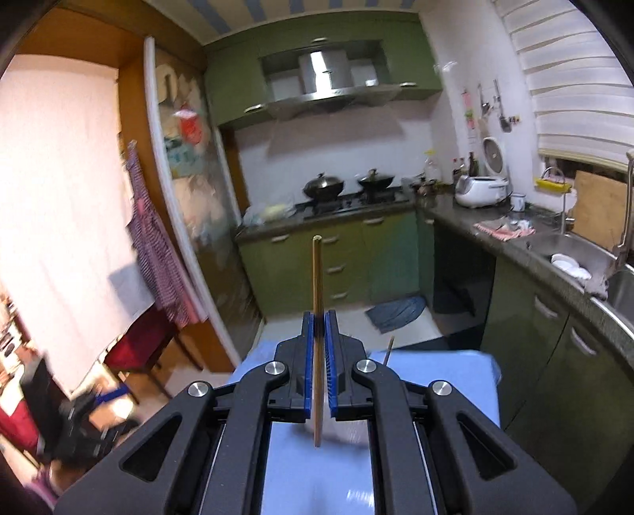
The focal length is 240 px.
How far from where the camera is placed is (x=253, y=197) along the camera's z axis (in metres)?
2.093

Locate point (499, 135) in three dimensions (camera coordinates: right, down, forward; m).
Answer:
(1.138, -0.779, 1.032)

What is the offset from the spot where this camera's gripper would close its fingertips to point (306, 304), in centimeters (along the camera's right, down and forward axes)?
(-7.0, 30.3, 176.4)

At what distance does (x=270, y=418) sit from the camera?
6.8cm

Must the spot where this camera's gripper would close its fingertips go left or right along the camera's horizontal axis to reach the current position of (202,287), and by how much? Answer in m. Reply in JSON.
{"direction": "left", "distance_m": 0.584}

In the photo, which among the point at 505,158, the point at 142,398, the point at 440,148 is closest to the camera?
the point at 505,158

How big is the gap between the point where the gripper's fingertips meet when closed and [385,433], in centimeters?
7.9

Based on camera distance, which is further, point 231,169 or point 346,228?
point 231,169

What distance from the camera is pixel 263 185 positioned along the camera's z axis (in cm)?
205.2

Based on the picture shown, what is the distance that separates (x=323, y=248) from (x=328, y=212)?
0.823 feet

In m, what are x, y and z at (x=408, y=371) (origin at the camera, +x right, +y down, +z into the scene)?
(0.204, 0.239, 0.466)

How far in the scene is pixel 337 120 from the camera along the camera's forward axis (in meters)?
1.822

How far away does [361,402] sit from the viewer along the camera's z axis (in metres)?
0.071

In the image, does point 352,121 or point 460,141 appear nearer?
point 460,141

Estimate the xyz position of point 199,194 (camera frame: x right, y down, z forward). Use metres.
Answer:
(-0.684, -0.394, 1.291)

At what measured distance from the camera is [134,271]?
1010 millimetres

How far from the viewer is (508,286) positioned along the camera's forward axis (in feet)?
2.188

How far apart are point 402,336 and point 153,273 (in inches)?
61.86

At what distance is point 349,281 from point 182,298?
45.43 inches

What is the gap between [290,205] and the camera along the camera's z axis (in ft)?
6.162

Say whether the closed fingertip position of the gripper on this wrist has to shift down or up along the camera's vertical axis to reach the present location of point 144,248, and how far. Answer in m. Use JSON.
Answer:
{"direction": "up", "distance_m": 0.102}

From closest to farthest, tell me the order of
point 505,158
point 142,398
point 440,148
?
1. point 505,158
2. point 142,398
3. point 440,148

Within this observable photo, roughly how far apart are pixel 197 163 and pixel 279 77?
114.3cm

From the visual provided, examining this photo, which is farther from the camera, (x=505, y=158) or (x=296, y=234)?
(x=296, y=234)

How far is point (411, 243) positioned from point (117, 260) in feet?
5.976

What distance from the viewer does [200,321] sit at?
1.273 metres

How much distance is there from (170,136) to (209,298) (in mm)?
911
